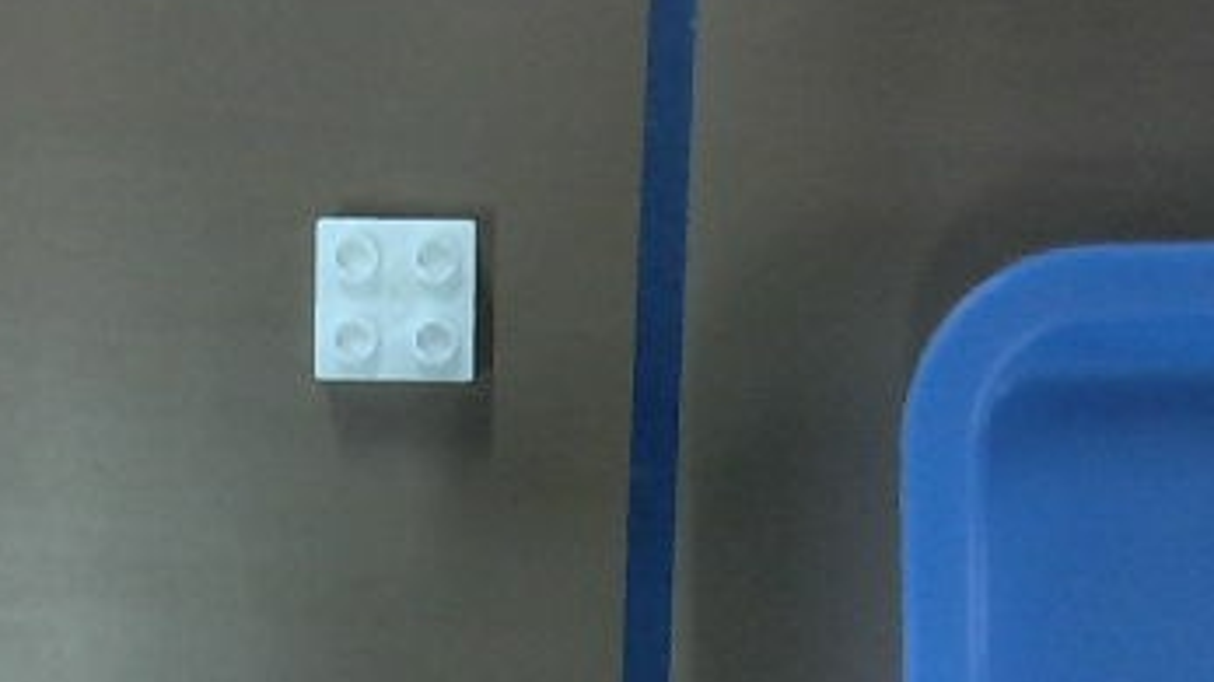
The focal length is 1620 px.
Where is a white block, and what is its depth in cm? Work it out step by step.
Position in the image: (393, 281)
Opposite edges: (395, 218), (395, 379)
Span in pixels = 379 − 218 = 161 px
Actual span ≈ 3.2 cm
Depth = focal length × actual span ÷ span in pixels = 1620 × 3.2 ÷ 161 = 32.2 cm
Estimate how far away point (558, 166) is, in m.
0.343
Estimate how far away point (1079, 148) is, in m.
0.340
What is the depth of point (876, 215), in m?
0.342
